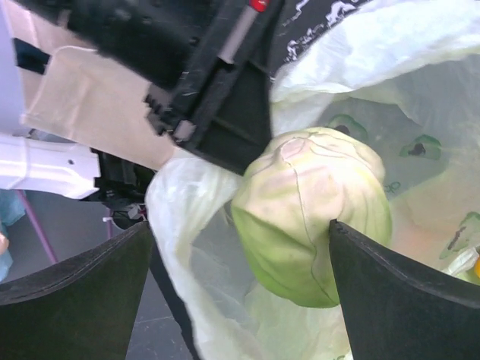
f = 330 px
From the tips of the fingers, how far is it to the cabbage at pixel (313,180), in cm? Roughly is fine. About 4 centimetres straight-line.
